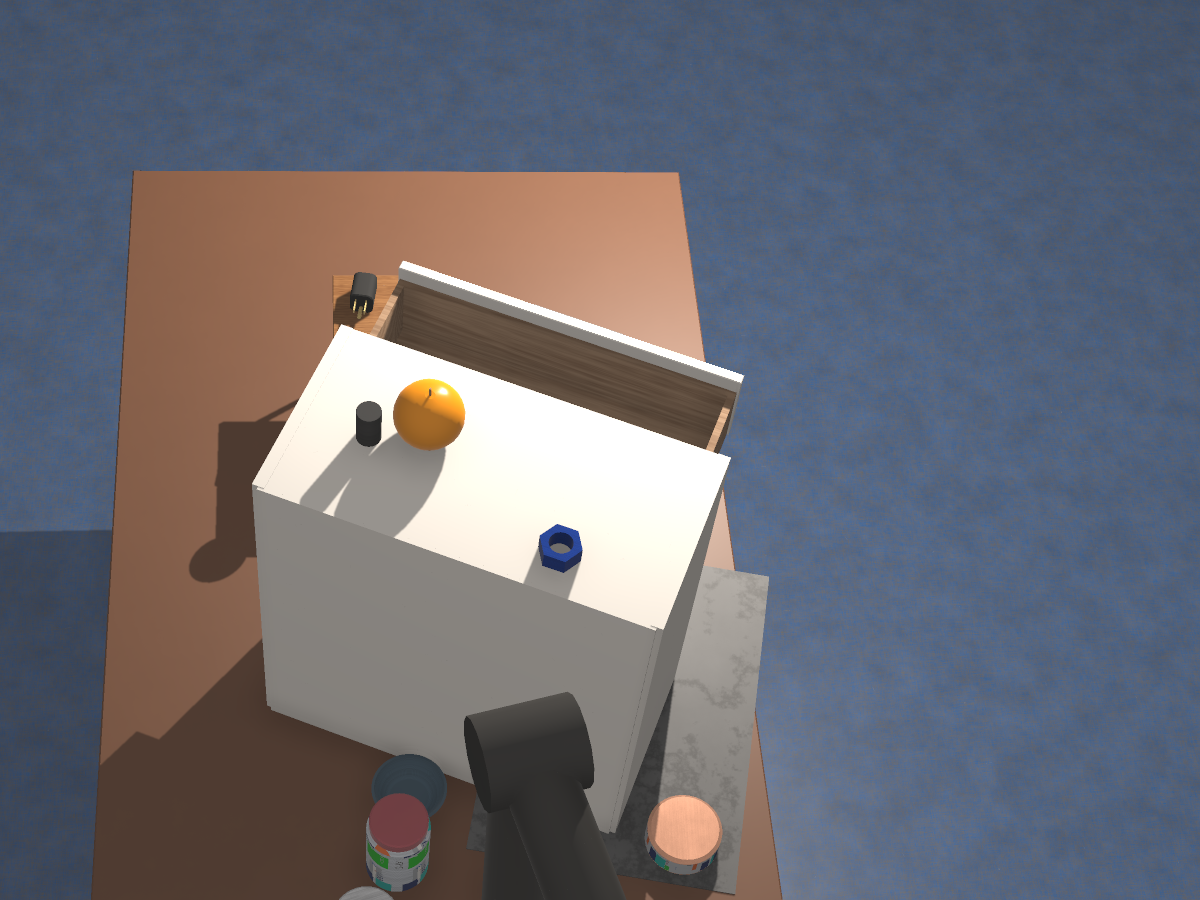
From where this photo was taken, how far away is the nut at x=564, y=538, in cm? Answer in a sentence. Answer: The image puts the nut at x=564, y=538 at a depth of 204cm.
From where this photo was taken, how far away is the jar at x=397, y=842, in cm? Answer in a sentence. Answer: The image puts the jar at x=397, y=842 at a depth of 222cm.
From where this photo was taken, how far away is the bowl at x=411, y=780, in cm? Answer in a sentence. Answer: The image puts the bowl at x=411, y=780 at a depth of 239cm.
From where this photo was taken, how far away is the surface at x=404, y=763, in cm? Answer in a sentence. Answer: The image puts the surface at x=404, y=763 at a depth of 238cm.
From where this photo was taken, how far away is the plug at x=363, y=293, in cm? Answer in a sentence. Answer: The image puts the plug at x=363, y=293 at a depth of 251cm.
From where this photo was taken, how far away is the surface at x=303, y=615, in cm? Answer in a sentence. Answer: The image puts the surface at x=303, y=615 at a depth of 222cm.
